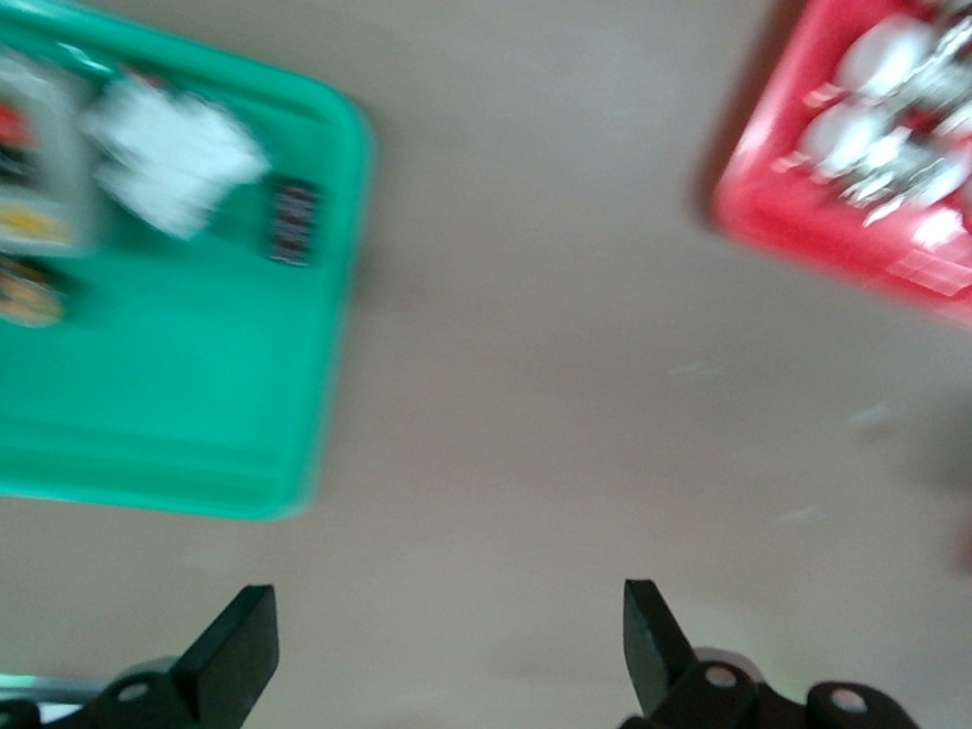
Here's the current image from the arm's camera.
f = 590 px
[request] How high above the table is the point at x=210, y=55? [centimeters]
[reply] 1.7 cm
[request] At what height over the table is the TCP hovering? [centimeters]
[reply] 29.8 cm
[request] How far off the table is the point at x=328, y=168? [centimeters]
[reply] 0.0 cm
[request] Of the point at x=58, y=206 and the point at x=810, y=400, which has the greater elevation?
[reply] The point at x=58, y=206
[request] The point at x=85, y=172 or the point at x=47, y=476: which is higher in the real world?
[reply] The point at x=85, y=172
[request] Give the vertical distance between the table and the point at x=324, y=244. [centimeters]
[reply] 2.0 cm
